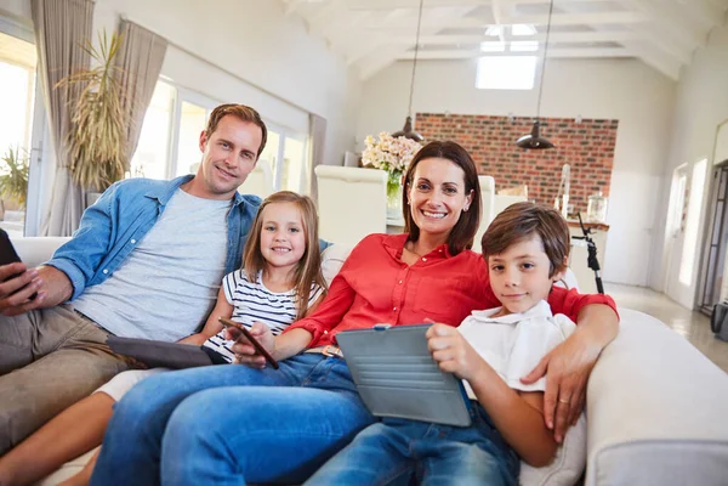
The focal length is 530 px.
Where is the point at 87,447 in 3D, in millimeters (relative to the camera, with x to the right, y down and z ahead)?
(-596, 441, 1147)

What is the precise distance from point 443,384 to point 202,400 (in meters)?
0.43

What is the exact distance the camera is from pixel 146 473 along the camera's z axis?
955 millimetres

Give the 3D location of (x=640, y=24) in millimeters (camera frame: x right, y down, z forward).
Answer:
(3828, -3021, 7371)

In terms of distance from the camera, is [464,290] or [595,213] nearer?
[464,290]

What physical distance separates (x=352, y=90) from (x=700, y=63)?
18.2 feet

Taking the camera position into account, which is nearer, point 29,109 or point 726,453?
point 726,453

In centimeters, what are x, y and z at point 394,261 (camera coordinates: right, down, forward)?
(8, 5, 143)

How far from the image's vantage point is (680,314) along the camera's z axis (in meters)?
5.91

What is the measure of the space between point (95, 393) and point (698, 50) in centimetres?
861

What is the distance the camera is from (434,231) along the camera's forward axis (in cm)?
141

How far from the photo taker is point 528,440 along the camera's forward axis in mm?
950

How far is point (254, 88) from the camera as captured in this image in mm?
6871

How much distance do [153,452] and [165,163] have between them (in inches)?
198

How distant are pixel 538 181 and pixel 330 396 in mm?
8794

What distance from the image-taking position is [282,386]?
3.76 ft

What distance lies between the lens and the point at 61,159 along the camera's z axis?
409 cm

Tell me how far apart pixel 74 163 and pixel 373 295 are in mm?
3584

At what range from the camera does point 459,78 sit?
380 inches

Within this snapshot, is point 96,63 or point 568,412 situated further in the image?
point 96,63

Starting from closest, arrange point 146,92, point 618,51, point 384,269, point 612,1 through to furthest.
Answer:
point 384,269
point 146,92
point 612,1
point 618,51

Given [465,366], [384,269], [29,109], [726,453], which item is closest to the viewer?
[726,453]

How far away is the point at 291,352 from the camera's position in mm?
1298
